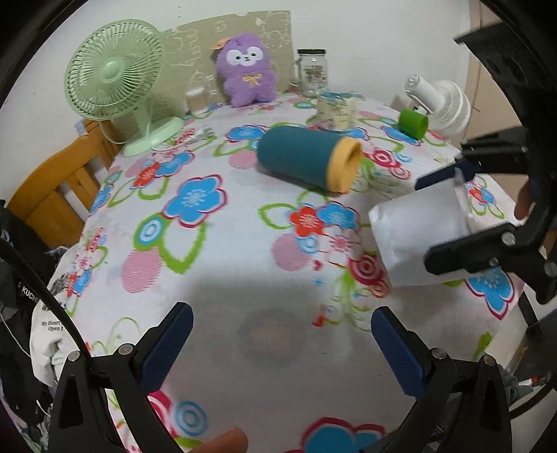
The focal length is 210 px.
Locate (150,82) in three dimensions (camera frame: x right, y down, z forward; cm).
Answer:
(-25.5, -31.6, 27.2)

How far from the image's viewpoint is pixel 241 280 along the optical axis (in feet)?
0.569

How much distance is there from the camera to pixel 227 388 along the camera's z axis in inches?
4.78

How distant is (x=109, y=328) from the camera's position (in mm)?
148

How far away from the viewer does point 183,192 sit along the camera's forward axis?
0.839 feet

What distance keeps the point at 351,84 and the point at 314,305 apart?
2.562 feet

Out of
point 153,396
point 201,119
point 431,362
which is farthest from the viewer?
point 201,119

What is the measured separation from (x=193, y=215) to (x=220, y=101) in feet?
1.583

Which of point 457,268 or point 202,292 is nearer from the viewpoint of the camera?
point 457,268

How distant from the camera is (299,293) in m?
0.162

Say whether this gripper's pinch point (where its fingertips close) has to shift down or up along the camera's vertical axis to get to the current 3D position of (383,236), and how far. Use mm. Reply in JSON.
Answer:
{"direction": "up", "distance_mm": 39}

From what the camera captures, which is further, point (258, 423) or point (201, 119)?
point (201, 119)

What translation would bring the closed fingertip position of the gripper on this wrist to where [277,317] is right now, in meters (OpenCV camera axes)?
(-0.002, 0.020, 0.021)

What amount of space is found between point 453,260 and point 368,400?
0.340ft

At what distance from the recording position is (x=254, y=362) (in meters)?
0.132

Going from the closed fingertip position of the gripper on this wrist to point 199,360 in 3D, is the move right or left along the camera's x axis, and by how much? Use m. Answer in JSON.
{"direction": "left", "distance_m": 0.060}

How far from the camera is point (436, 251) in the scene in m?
0.097

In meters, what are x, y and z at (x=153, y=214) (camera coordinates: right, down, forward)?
(-0.162, -0.037, 0.238)

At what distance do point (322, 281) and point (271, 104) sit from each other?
468mm

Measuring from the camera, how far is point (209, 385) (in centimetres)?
12.2

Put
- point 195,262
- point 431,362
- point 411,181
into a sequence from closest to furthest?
point 431,362
point 195,262
point 411,181

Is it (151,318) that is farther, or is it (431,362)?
(151,318)

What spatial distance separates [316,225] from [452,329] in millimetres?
159

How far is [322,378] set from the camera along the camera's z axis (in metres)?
0.121

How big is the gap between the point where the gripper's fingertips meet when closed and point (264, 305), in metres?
0.033

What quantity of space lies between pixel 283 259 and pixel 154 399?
6.48 inches

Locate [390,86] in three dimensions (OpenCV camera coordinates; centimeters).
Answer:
(44.9, -64.0, 61.3)
